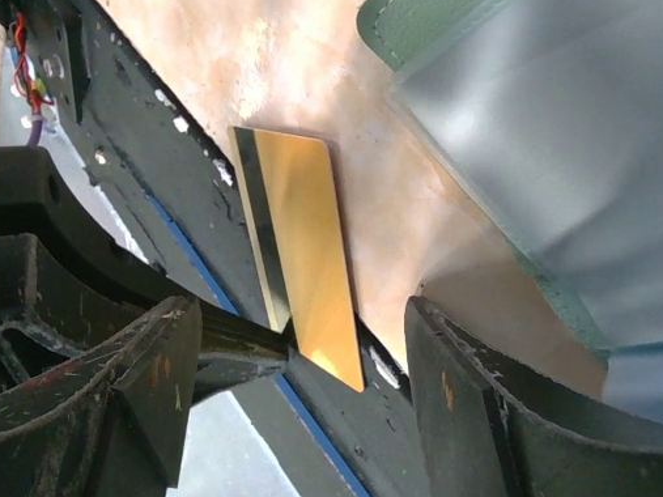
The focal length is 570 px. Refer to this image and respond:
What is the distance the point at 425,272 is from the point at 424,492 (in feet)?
0.265

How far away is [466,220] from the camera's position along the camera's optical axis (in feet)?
0.415

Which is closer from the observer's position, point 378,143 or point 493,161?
point 493,161

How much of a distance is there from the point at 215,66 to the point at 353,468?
15.4cm

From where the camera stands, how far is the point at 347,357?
18.6cm

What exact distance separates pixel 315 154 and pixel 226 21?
5.4 cm

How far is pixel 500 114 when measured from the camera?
0.265 feet

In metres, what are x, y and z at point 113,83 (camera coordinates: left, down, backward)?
(0.107, -0.081, -0.269)

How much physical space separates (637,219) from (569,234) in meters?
0.011

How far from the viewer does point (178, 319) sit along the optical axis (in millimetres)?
125

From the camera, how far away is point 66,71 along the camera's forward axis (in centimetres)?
29.2

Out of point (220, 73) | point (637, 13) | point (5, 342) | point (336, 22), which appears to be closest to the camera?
point (637, 13)

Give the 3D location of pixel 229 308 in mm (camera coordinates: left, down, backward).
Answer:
(45, 26, -247)

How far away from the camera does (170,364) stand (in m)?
0.119

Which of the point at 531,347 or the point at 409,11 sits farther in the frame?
the point at 531,347

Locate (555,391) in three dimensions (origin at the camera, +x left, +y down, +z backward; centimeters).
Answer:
(-3.4, 2.2, -8.7)

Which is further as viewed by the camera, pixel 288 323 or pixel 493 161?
pixel 288 323

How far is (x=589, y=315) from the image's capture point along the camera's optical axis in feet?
0.329

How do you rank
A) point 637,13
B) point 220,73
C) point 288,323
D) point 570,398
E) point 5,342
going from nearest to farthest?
point 637,13
point 570,398
point 5,342
point 220,73
point 288,323

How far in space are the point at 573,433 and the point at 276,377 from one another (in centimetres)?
17.8

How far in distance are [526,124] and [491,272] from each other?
0.053 meters

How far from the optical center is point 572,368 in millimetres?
119

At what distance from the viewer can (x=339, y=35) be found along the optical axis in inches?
5.33
